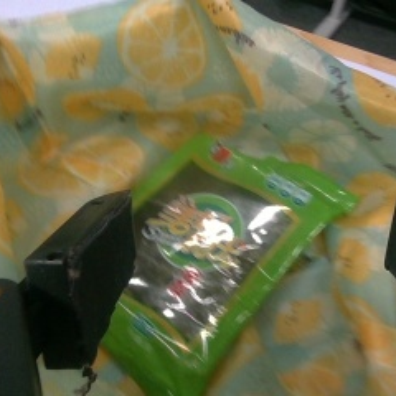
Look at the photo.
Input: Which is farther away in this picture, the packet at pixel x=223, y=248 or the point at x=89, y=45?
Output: packet at pixel x=223, y=248
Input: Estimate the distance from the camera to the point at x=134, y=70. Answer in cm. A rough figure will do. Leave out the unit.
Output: 19
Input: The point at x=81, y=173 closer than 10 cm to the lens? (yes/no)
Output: No
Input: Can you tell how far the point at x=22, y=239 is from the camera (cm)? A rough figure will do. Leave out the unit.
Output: 18
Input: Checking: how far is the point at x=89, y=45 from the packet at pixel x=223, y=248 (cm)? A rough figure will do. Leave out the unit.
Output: 12
